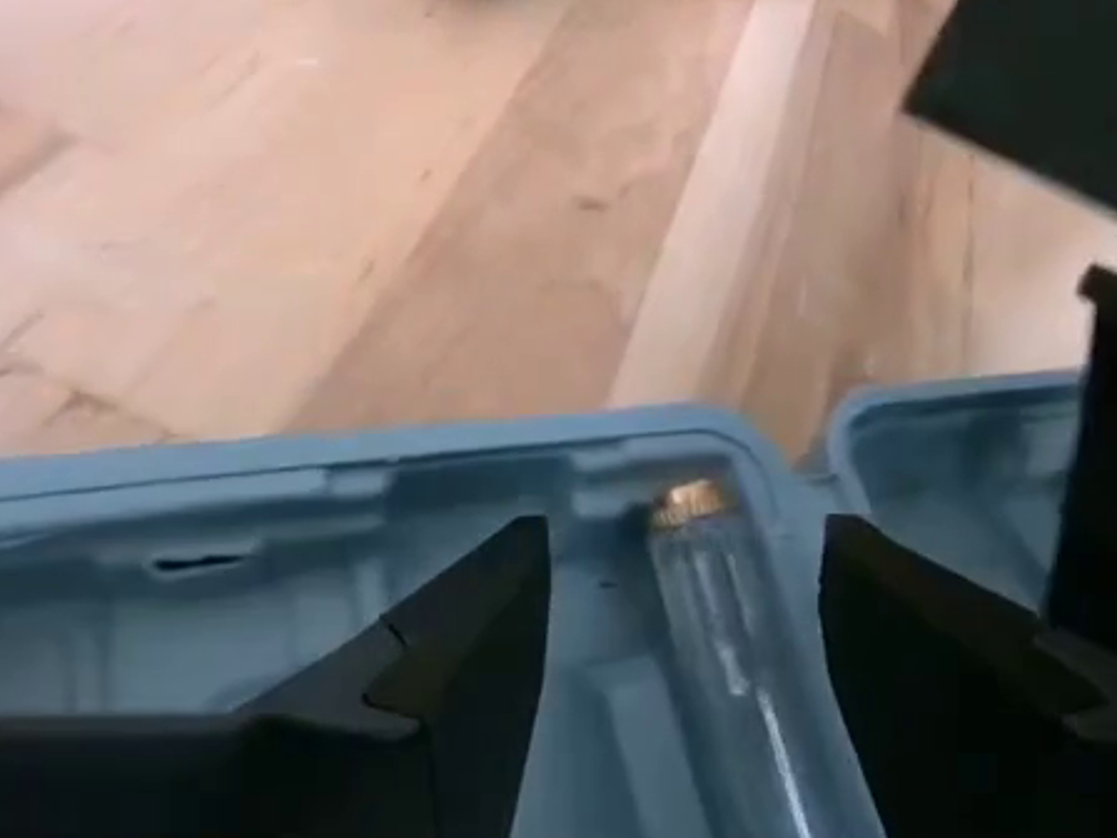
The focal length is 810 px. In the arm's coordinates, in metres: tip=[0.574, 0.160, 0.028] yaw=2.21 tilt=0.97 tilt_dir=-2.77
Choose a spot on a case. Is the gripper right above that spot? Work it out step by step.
Case: pixel (175, 554)
Going straight down, the gripper lands at: (618, 597)
Offset right in the picture ≈ -0.062 m
Offset up in the picture ≈ -0.003 m
Picture right, in the arm's axes = (cos(yaw), sin(yaw)) = (cos(2.21), sin(2.21)) = (-0.597, 0.803)
Picture up, in the arm's axes = (-sin(yaw), cos(yaw)) = (-0.803, -0.597)
Move = offset right · picture right + offset up · picture up = -0.062 · (-0.597, 0.803) + (-0.003) · (-0.803, -0.597) = (0.039, -0.048) m
Goal = tip + move = (0.574, 0.160) + (0.039, -0.048) = (0.613, 0.112) m
Distance to move = √(0.039² + (-0.048)²) = 0.062 m
Lined up (within 0.02 m)? 0.062 ≥ 0.02, so no
